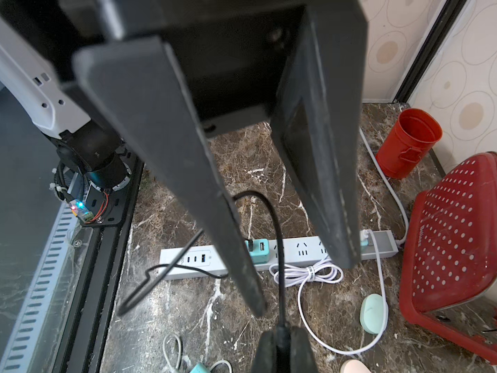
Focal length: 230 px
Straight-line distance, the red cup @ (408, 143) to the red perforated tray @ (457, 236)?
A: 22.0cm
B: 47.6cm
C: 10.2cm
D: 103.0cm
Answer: A
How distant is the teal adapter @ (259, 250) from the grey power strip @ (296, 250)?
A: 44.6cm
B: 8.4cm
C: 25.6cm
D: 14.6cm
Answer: B
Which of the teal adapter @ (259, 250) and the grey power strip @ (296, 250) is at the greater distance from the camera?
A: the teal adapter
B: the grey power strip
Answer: B
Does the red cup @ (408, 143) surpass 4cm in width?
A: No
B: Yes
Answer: B
